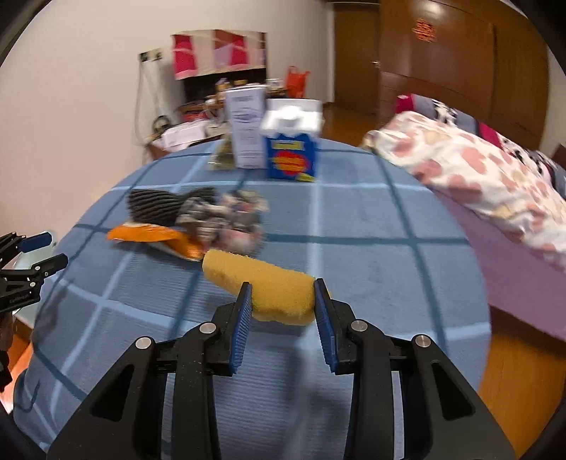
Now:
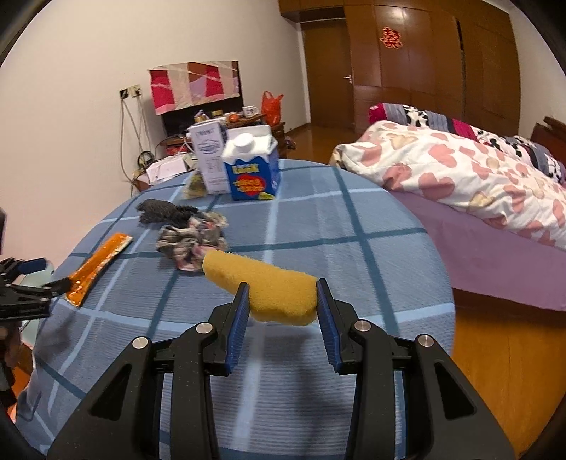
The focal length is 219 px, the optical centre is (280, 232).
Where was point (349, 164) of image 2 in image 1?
[381, 152]
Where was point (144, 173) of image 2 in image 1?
[159, 138]
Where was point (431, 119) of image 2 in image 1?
[459, 118]
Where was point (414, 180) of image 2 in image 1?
[443, 179]
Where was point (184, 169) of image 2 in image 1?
[202, 137]
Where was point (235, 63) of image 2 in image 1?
[263, 34]
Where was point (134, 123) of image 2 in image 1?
[152, 87]
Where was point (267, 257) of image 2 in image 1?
[315, 251]
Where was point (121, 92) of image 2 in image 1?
[141, 55]
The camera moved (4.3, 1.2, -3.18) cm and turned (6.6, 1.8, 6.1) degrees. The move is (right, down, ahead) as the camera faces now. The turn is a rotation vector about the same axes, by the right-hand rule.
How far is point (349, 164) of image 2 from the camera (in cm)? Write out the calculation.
In image 1: (381, 152)
Lens distortion: too large to triangulate
Estimated depth ≈ 62.1 cm
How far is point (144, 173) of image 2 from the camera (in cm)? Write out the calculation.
In image 1: (159, 138)
Lens distortion: too large to triangulate
Estimated depth ≈ 125.4 cm
